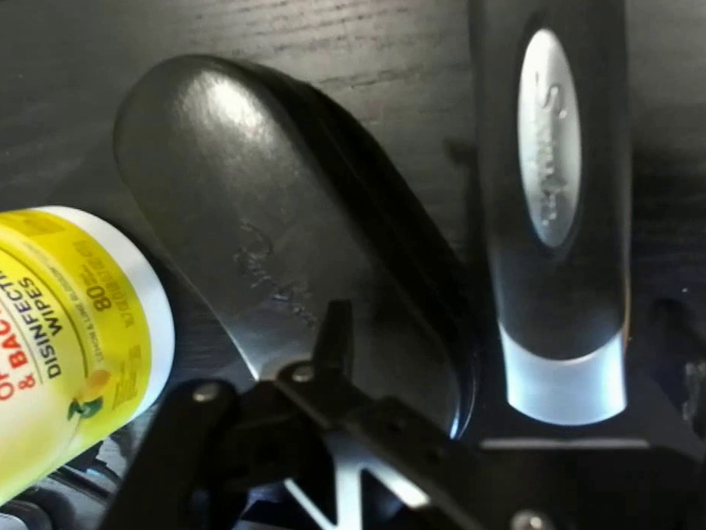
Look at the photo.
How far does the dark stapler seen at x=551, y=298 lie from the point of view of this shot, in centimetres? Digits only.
12.7
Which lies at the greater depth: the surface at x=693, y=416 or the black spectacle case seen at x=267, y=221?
black spectacle case seen at x=267, y=221
